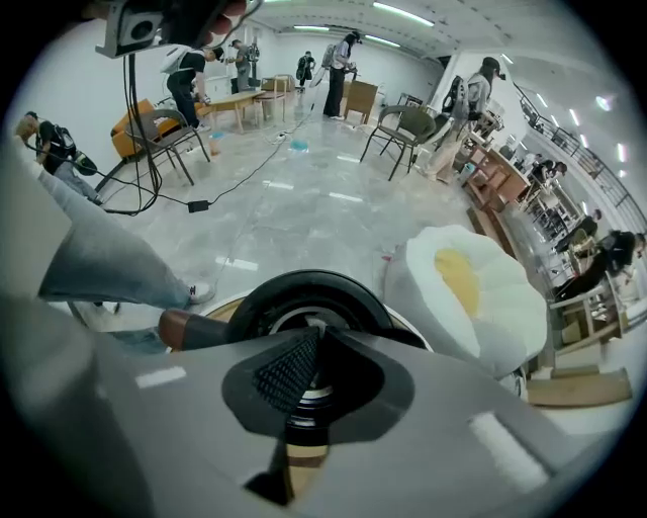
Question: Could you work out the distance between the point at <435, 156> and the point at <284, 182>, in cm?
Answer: 184.9 cm

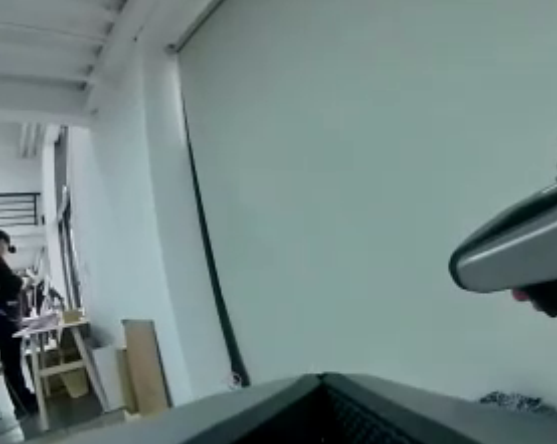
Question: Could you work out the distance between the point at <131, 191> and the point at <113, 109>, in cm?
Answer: 75.9 cm

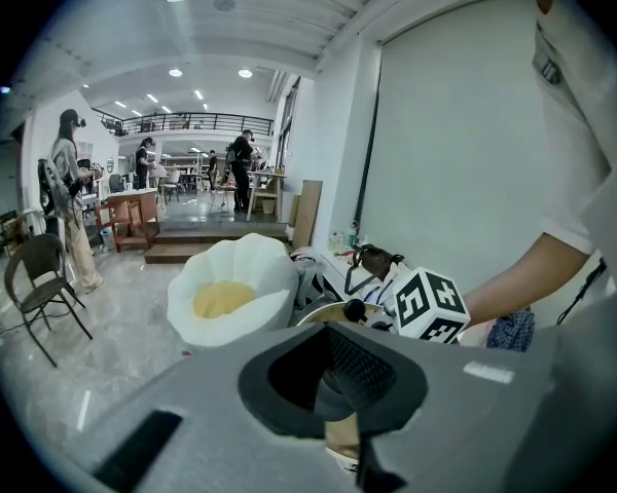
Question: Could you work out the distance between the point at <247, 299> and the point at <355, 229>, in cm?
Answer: 103.3 cm

